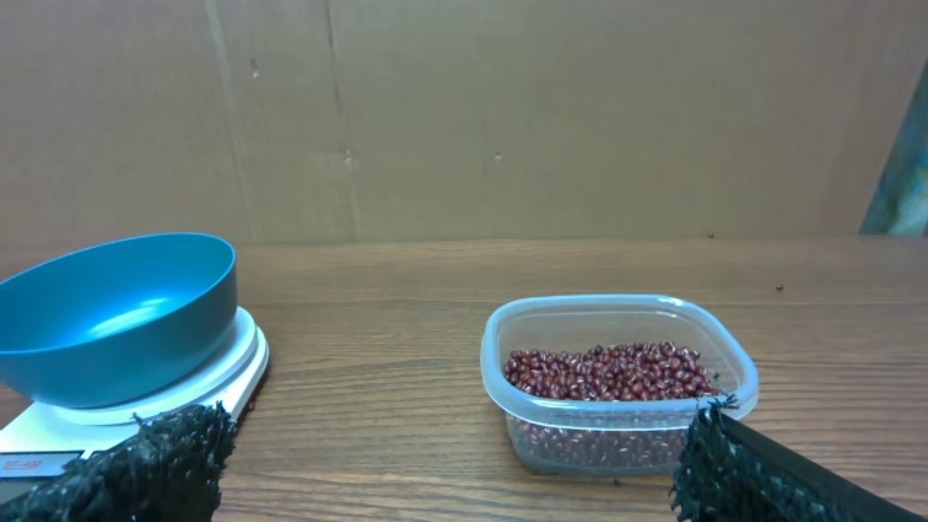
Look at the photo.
is the blue bowl at (118, 313) on the right of the claw?
1: Yes
2: No
-> 2
Would the white scale at (52, 435) remain out of reach after the fingertips travel 900 mm straight toward it?
1: Yes
2: No
-> 2
To head to the white scale at (52, 435), should the blue bowl at (118, 313) move down or up in the image?
1: up
2: down
-> 2
